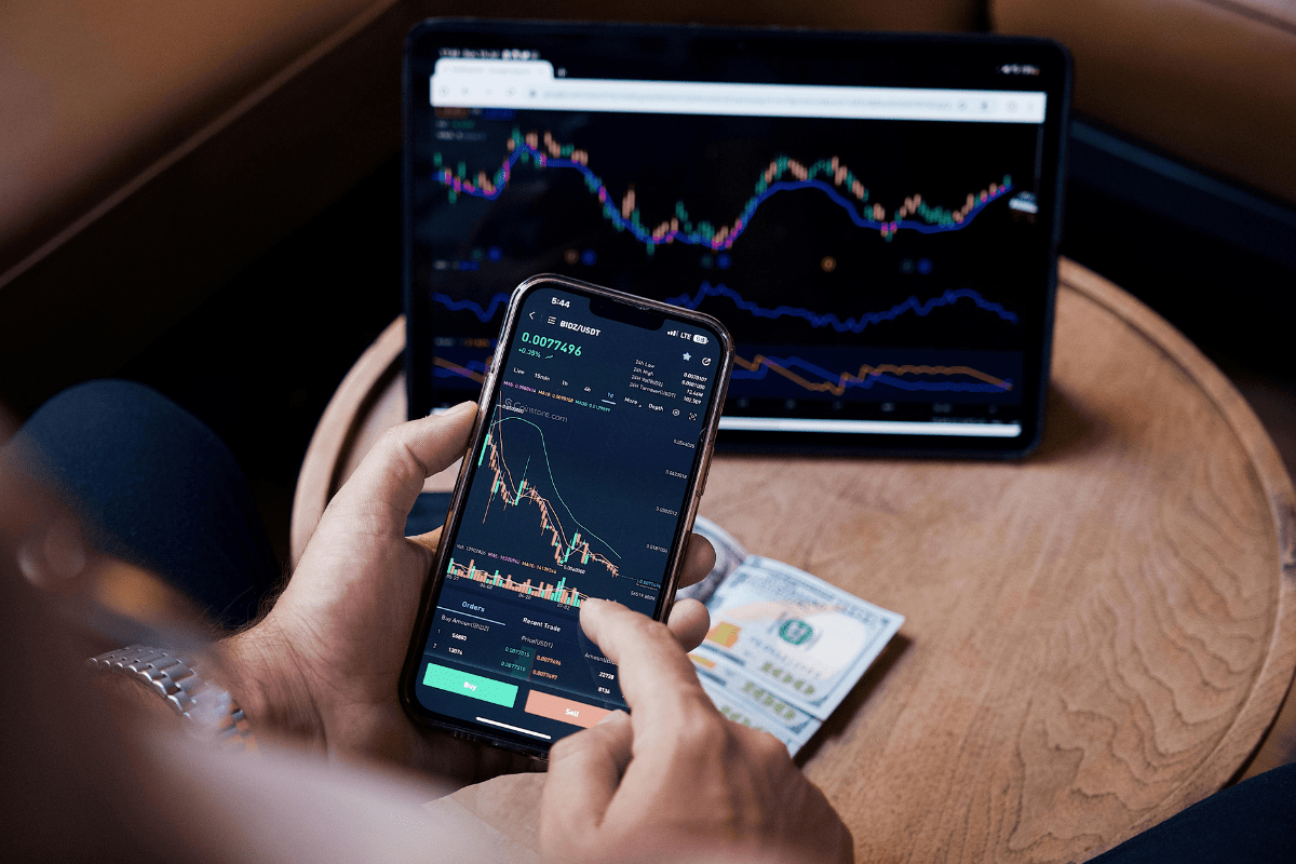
The watch bracelet near (181, 690) lies at a distance from the tablet near (752, 216) of about 10 in.
The spot at pixel (487, 667) is at a depth of 15 in.
The camera is separated from the watch bracelet by 13 in.
The actual distance between the smartphone near (564, 509) and the spot at pixel (621, 462) is close to 1 in.
The spot at pixel (309, 719) and the spot at pixel (487, 667) sit about 2 in from each other.
